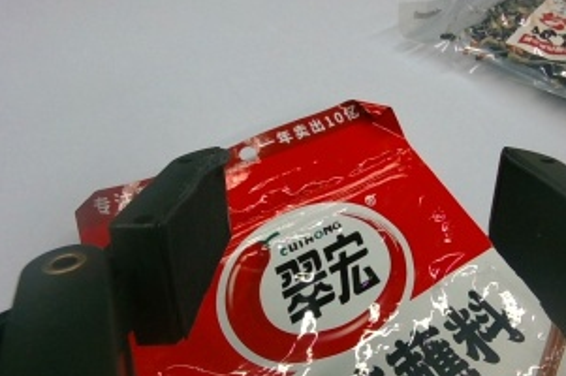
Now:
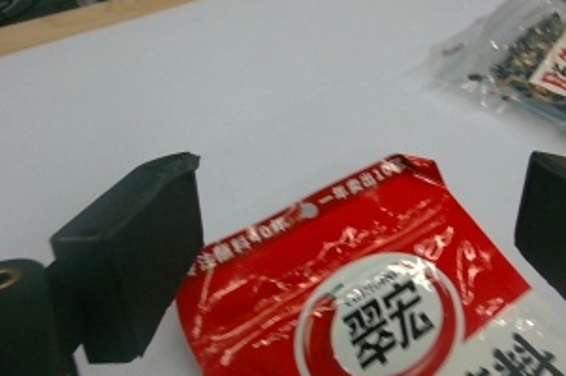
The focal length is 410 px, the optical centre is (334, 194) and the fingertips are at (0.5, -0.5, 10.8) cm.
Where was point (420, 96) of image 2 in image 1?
[389, 57]
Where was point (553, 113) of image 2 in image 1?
[530, 73]
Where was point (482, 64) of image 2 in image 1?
[456, 25]
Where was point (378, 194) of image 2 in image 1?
[328, 141]
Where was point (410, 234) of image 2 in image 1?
[362, 184]
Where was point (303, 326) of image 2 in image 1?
[228, 274]
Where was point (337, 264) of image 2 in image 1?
[275, 211]
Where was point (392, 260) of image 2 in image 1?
[338, 210]
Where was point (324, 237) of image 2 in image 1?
[262, 183]
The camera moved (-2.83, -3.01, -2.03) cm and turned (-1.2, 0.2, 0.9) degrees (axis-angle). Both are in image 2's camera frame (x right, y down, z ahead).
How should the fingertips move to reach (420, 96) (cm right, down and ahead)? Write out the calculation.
In image 1: (389, 57)
Lens distortion: small
Corrected for the turn = (389, 57) rotated by (1.2, -0.2, -0.9) degrees = (386, 47)
Parallax in y = 47 - 96 = -49 px
Pixels from centre = 47 - 194 = -147 px
Depth = (focal length * move down - pixels from centre * move ahead) / parallax = (410 * (-3.01) - (-147) * (-2.03)) / (-49) = (-1234.1 - 298.41) / (-49) = -1532.51 / (-49) = 31.3 cm
Right of the camera = (x - centre x) * depth / focal length = (420 - 334) * 31.3 / 410 = 6.6 cm
Down from the camera = (y - centre y) * depth / focal length = (96 - 194) * 31.3 / 410 = -7.5 cm
From the fingertips = (right, down, depth) - fingertips = (6.6, -7.5, 31.3) - (0.5, -0.5, 10.8) = (6.1, -7.0, 20.5) cm
Between the fingers? no
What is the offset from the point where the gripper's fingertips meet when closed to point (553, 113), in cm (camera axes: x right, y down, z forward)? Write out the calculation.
In image 1: (530, 73)
Lens distortion: small
Corrected for the turn = (530, 73) rotated by (1.2, -0.2, -0.9) degrees = (528, 61)
Parallax in y = 61 - 113 = -52 px
Pixels from centre = 61 - 194 = -133 px
Depth = (focal length * move down - pixels from centre * move ahead) / parallax = (410 * (-3.01) - (-133) * (-2.03)) / (-52) = (-1234.1 - 269.99) / (-52) = -1504.09 / (-52) = 28.9 cm
Right of the camera = (x - centre x) * depth / focal length = (553 - 334) * 28.9 / 410 = 15.4 cm
Down from the camera = (y - centre y) * depth / focal length = (113 - 194) * 28.9 / 410 = -5.7 cm
From the fingertips = (right, down, depth) - fingertips = (15.4, -5.7, 28.9) - (0.5, -0.5, 10.8) = (14.9, -5.2, 18.1) cm
Between the fingers? no
